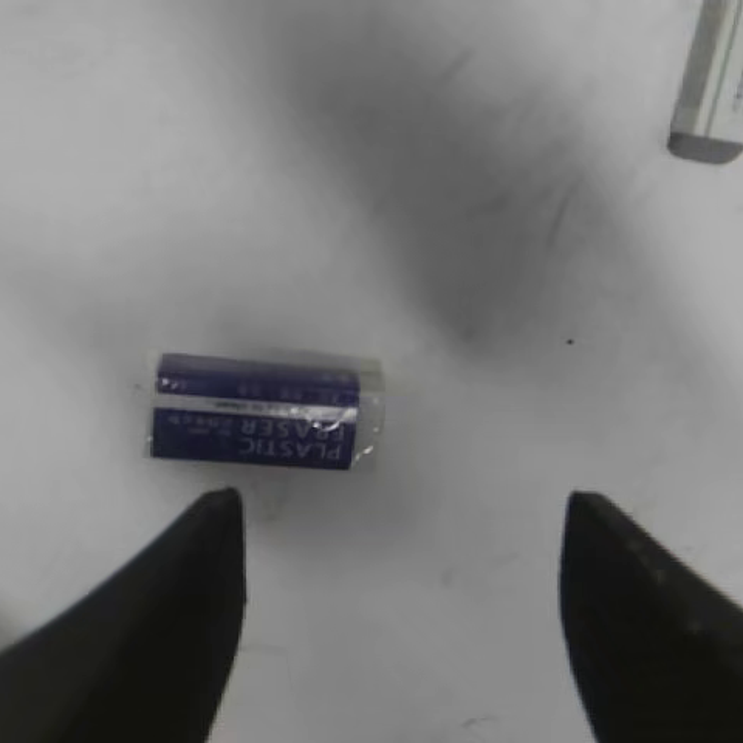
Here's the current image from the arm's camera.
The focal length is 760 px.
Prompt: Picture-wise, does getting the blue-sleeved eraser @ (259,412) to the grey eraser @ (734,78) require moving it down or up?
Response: Up

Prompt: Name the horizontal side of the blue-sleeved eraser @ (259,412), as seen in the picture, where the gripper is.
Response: Right

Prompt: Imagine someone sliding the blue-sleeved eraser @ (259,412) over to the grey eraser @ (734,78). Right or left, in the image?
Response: Right

